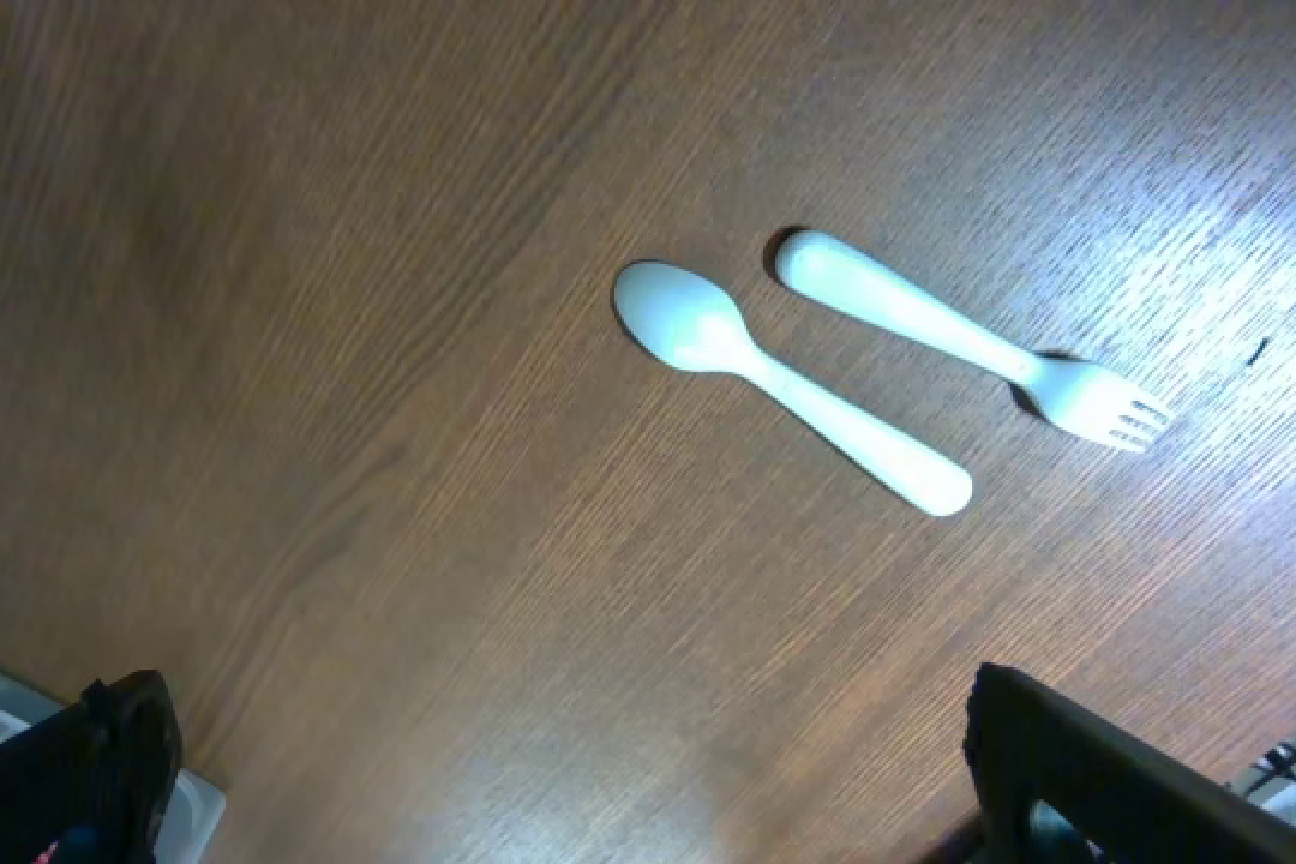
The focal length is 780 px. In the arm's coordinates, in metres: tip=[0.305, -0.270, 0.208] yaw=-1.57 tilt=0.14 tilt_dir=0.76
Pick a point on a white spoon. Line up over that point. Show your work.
White spoon: at (680, 313)
Where the gripper would land: (611, 340)
Error right in the picture ~ 0.025 m
Error up in the picture ~ 0.013 m
Picture right, in the arm's axes = (cos(yaw), sin(yaw)) = (cos(-1.57), sin(-1.57)) = (0.001, -1.000)
Picture up, in the arm's axes = (-sin(yaw), cos(yaw)) = (1.000, 0.001)
Move = error right * picture right + error up * picture up = 0.025 * (0.001, -1.000) + 0.013 * (1.000, 0.001) = (0.013, -0.025) m
New position = tip + move = (0.305, -0.270) + (0.013, -0.025) = (0.318, -0.295) m
Distance to move = sqrt(0.013**2 + (-0.025)**2) = 0.028 m
Lined up to begin with (within 0.02 m)? 0.028 >= 0.02, so no
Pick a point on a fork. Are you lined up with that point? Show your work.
Fork: at (1083, 397)
Where the gripper would land: (611, 340)
Error right in the picture ~ 0.170 m
Error up in the picture ~ -0.014 m
Picture right, in the arm's axes = (cos(yaw), sin(yaw)) = (cos(-1.57), sin(-1.57)) = (0.001, -1.000)
Picture up, in the arm's axes = (-sin(yaw), cos(yaw)) = (1.000, 0.001)
Move = error right * picture right + error up * picture up = 0.170 * (0.001, -1.000) + (-0.014) * (1.000, 0.001) = (-0.014, -0.170) m
New position = tip + move = (0.305, -0.270) + (-0.014, -0.170) = (0.291, -0.440) m
Distance to move = sqrt((-0.014)**2 + (-0.170)**2) = 0.171 m
Lined up (within 0.02 m)? 0.171 >= 0.02, so no
